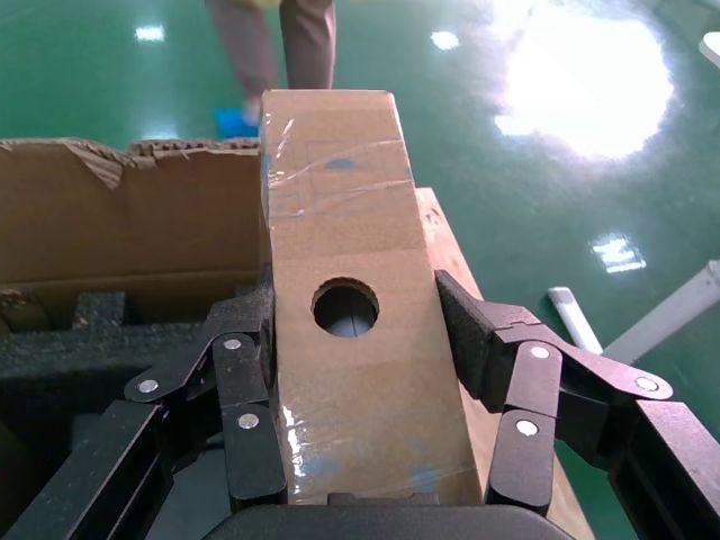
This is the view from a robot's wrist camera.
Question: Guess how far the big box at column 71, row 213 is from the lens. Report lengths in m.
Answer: 0.356 m

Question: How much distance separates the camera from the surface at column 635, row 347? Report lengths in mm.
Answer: 1379 mm

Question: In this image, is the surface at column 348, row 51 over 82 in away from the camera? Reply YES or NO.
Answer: YES

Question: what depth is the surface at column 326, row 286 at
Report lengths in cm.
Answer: 14.5 cm

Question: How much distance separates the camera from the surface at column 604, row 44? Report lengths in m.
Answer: 3.193 m

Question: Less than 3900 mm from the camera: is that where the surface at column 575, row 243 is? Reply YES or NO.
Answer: YES

